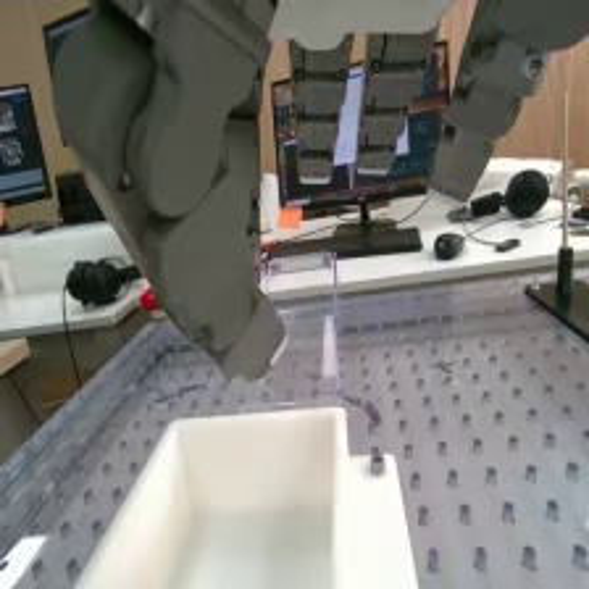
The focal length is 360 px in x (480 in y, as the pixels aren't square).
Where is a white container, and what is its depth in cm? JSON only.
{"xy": [264, 500], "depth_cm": 22.0}
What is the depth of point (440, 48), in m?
1.025
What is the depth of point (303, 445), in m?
0.211
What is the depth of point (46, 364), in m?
0.921
